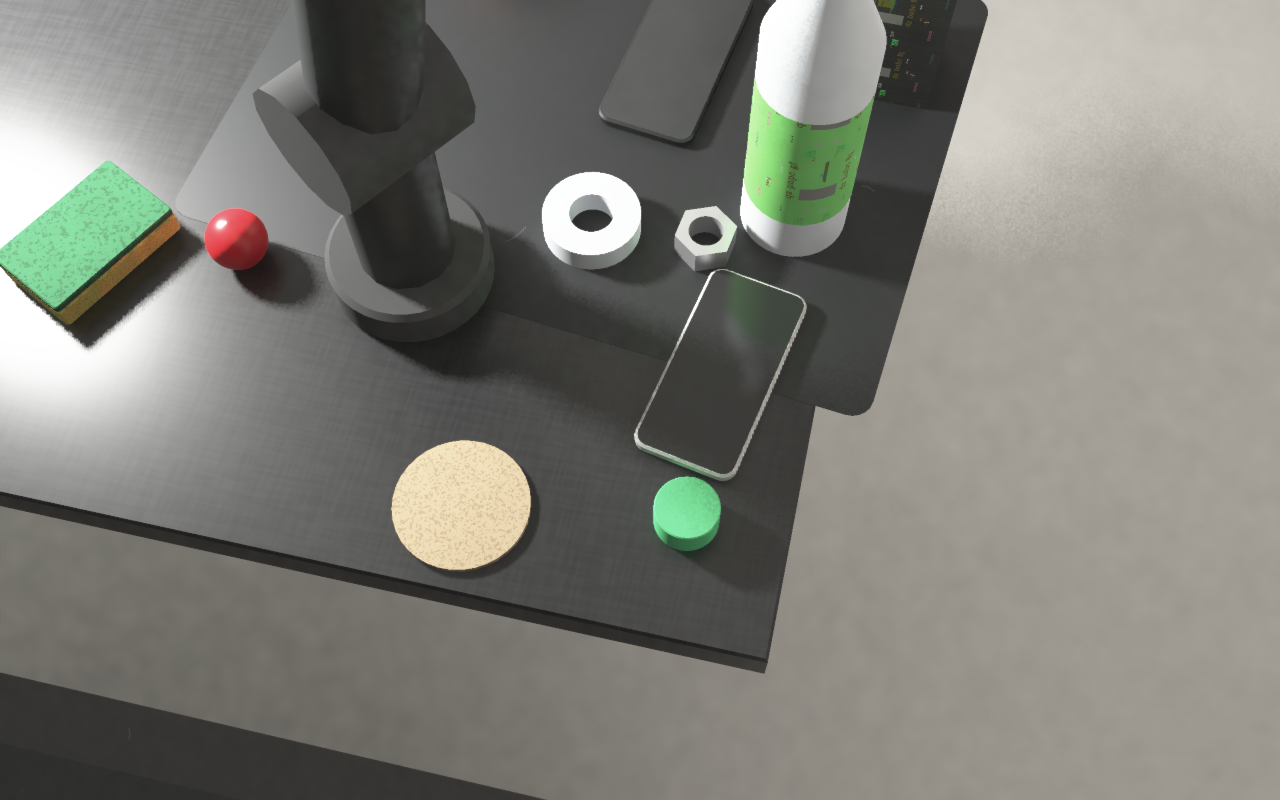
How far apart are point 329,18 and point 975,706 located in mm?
1197

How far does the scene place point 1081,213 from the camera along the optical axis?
1868 millimetres

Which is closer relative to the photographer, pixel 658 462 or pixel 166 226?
pixel 658 462

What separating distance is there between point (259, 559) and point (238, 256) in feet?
0.69

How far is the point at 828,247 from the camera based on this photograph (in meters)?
0.96

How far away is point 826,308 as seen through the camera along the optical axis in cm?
94.1

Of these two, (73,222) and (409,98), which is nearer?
(409,98)

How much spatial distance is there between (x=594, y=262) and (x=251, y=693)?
2.872 feet

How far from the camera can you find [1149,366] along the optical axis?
1.76 m

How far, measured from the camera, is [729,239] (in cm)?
94.2

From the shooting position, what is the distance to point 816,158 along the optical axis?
0.85 metres

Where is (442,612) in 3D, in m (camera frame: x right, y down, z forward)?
(-0.237, 0.255, 1.619)

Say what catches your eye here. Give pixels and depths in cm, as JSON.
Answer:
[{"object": "sponge", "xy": [87, 241], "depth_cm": 93.8}]

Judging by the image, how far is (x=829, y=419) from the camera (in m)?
1.73

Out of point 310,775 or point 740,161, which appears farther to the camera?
point 740,161

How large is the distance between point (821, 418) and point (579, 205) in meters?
0.83

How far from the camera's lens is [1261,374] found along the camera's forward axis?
5.761 feet

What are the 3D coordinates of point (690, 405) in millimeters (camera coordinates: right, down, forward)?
(34, 4, 899)
